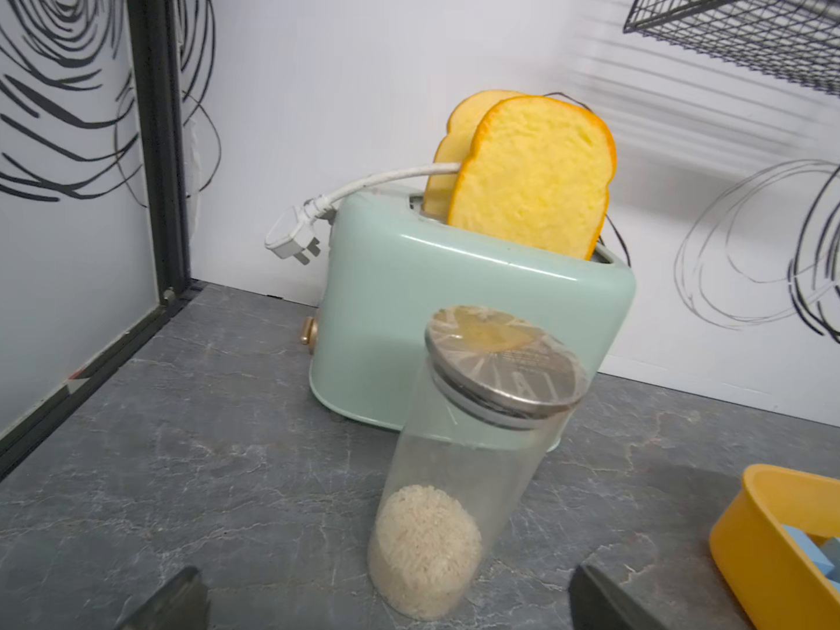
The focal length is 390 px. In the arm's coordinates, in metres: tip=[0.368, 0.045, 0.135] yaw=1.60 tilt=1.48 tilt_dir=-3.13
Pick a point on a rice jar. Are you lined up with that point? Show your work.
Rice jar: pixel (442, 484)
Spot straight below the gripper: below the image
Error right in the image ≈ 0.032 m
Error up in the image ≈ 0.060 m
Image right, in the arm's axes = (cos(yaw), sin(yaw)) = (cos(1.60), sin(1.60)) = (-0.029, 1.000)
Image up, in the arm's axes = (-sin(yaw), cos(yaw)) = (-1.000, -0.029)
Move = error right × image right + error up × image up = 0.032 × (-0.029, 1.000) + 0.060 × (-1.000, -0.029) = (-0.061, 0.030) m
Goal = tip + move = (0.368, 0.045) + (-0.061, 0.030) = (0.307, 0.075) m
Length of the move = √((-0.061)² + 0.030²) = 0.068 m
Lined up (within 0.02 m)? 0.068 ≥ 0.02, so no
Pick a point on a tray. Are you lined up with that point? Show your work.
Tray: pixel (775, 568)
Spot straight below the gripper: below the image
Error right in the image ≈ 0.272 m
Error up in the image ≈ 0.086 m
Image right, in the arm's axes = (cos(yaw), sin(yaw)) = (cos(1.60), sin(1.60)) = (-0.029, 1.000)
Image up, in the arm's axes = (-sin(yaw), cos(yaw)) = (-1.000, -0.029)
Move = error right × image right + error up × image up = 0.272 × (-0.029, 1.000) + 0.086 × (-1.000, -0.029) = (-0.094, 0.270) m
Goal = tip + move = (0.368, 0.045) + (-0.094, 0.270) = (0.274, 0.315) m
Length of the move = √((-0.094)² + 0.270²) = 0.286 m
Lined up (within 0.02 m)? 0.286 ≥ 0.02, so no
